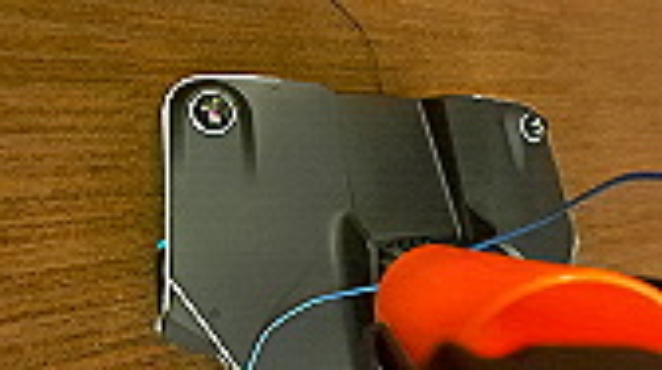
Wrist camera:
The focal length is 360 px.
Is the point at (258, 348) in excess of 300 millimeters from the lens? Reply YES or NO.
YES

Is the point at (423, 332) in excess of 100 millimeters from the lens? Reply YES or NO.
YES

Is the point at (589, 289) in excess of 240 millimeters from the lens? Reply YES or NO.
NO

